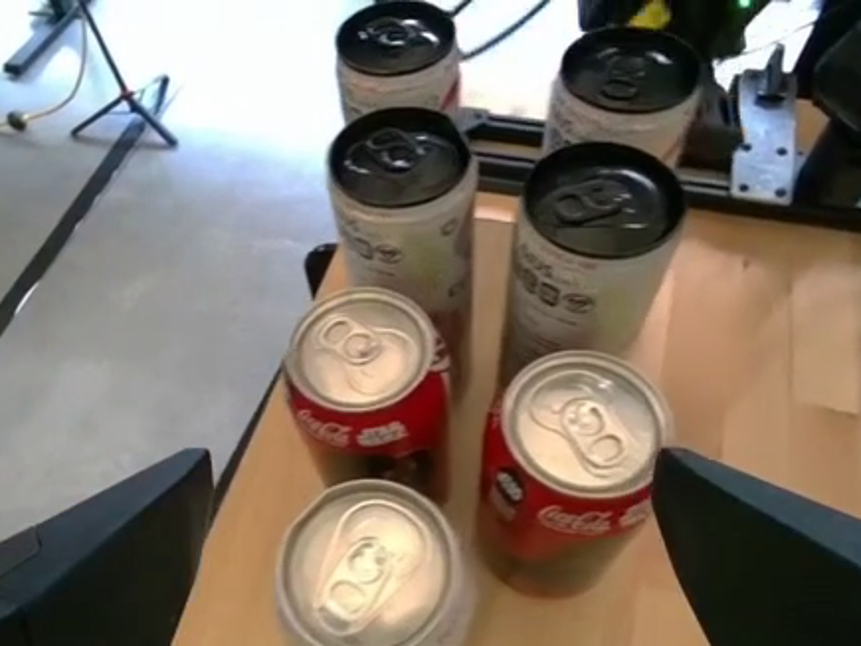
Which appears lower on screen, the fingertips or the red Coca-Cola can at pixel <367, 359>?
the fingertips
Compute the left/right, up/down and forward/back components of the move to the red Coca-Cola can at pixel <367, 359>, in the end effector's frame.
0.010 m to the left, 0.022 m down and 0.120 m forward
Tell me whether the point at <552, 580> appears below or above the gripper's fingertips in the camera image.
below
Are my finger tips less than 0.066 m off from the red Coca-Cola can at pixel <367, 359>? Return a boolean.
false
